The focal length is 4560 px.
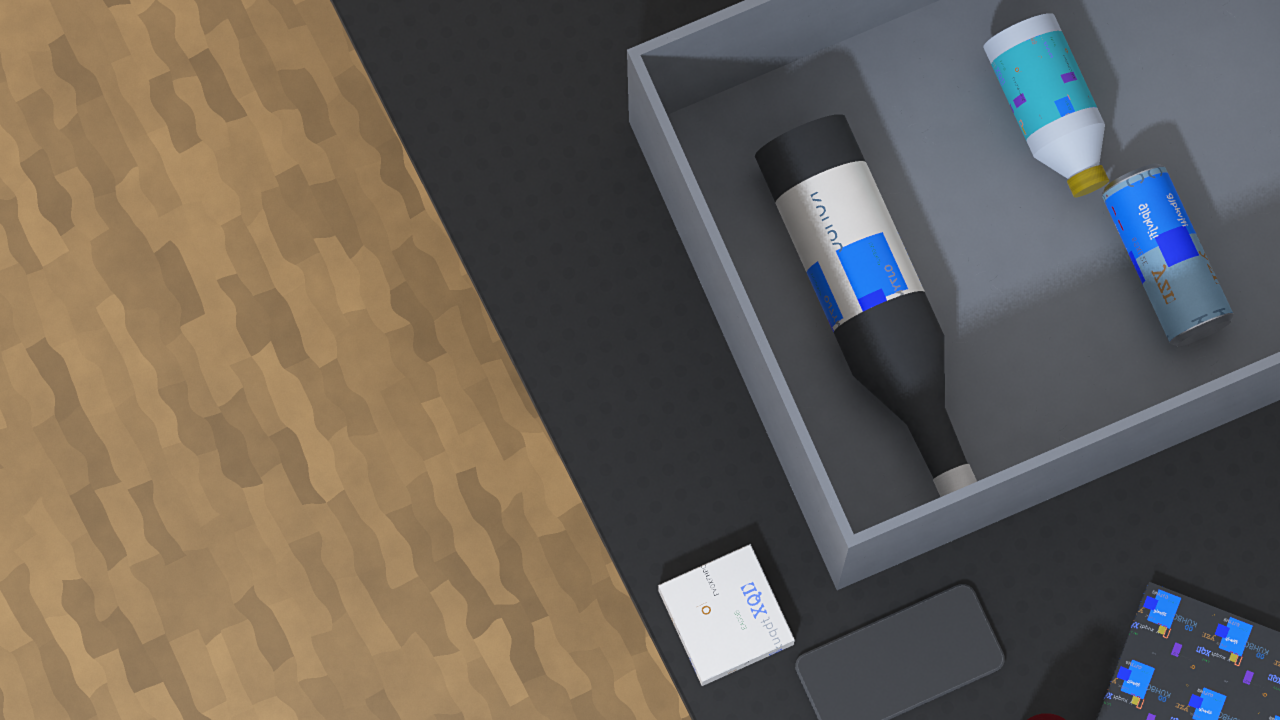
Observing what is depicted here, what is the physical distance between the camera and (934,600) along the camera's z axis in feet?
11.37

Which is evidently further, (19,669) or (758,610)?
(19,669)

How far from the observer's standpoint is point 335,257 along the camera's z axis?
4255 mm

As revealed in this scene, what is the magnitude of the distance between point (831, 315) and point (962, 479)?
160mm

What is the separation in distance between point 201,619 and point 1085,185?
1.09m

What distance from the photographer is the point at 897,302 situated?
3.44 metres

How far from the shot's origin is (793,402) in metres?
3.28

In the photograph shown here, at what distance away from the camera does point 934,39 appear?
3.55 metres

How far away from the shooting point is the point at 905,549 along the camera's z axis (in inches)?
134.25

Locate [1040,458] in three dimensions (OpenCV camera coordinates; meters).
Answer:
(0.287, 0.071, 3.271)

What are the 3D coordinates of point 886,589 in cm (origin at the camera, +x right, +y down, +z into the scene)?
(18.8, 17.5, 347.5)

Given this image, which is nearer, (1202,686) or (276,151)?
(1202,686)

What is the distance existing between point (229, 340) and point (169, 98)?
9.42 inches

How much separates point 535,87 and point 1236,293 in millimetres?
565

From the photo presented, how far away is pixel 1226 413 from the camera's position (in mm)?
3440

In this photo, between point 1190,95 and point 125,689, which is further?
point 125,689

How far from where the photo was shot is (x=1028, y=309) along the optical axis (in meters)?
3.51
